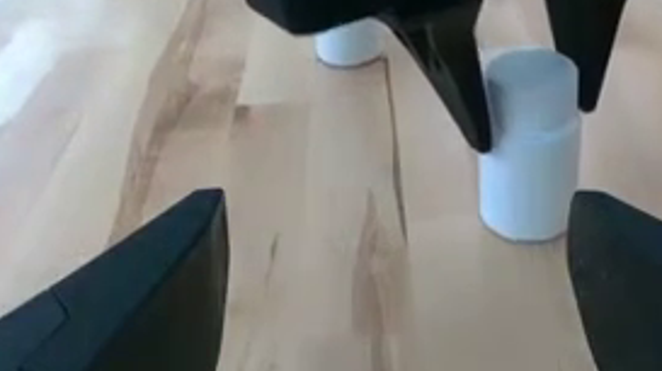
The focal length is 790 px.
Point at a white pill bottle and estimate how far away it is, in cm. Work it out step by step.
Location: (532, 149)
Endpoints: (529, 47), (529, 241)
Size in pixels = 241 − 47 = 194 px
Physical size ≈ 7.9 cm
Depth = focal length × physical size / size in pixels = 790 × 7.9 / 194 = 32.2 cm
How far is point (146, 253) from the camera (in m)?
0.083
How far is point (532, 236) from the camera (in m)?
0.318
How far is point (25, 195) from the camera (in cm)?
38.7
